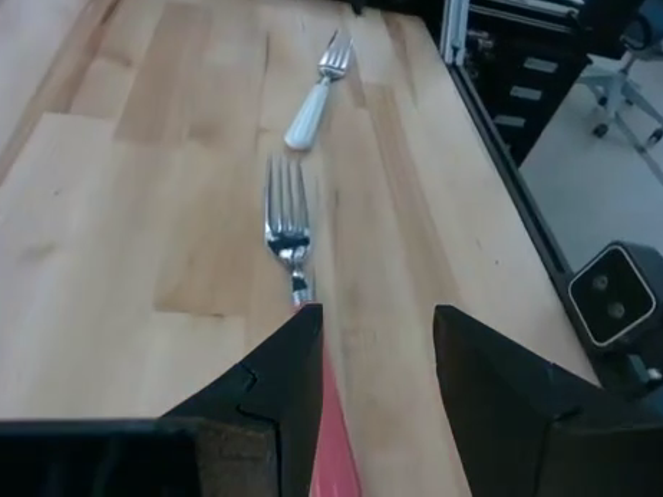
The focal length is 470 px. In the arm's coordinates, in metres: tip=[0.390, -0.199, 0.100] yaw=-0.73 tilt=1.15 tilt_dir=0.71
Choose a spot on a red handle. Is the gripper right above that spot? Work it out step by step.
Red handle: pixel (332, 433)
Spot straight below the gripper: (295, 474)
Offset right in the picture ≈ 0.013 m
Offset up in the picture ≈ 0.016 m
Picture right, in the arm's axes = (cos(yaw), sin(yaw)) = (cos(-0.73), sin(-0.73)) = (0.745, -0.667)
Picture up, in the arm's axes = (-sin(yaw), cos(yaw)) = (0.667, 0.745)
Move = offset right × picture right + offset up × picture up = 0.013 × (0.745, -0.667) + 0.016 × (0.667, 0.745) = (0.020, 0.003) m
Goal = tip + move = (0.390, -0.199) + (0.020, 0.003) = (0.410, -0.196) m
Distance to move = √(0.020² + 0.003²) = 0.02022 m
Lined up (within 0.02 m)? 0.02022 ≥ 0.02, so no
